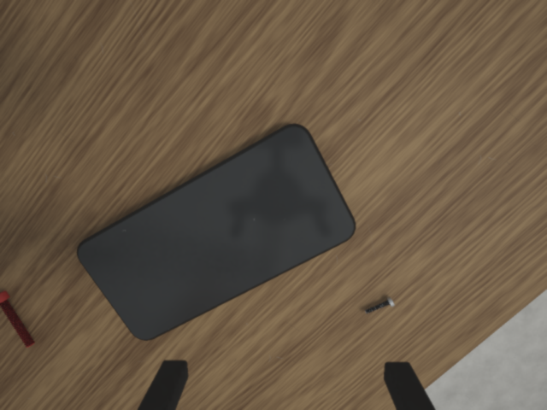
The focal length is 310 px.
Question: How far do I need to slide sideways to line up with the phone (millimetres)?
Answer: left 35

Question: Say whether the arm needs to shift left or right to align with the bolt at pixel (381, 305).
Answer: right

Question: How much should the end effector move right or left, up or down, and forward or back to get to the spot at (481, 135) (millimetres)?
Answer: right 103, then up 74, then forward 84

Question: Calculate the gripper-frame translation, excluding approach, that aligns the gripper with the spot at (227, 126). Report lengths in millimetres.
Answer: left 30, then up 79

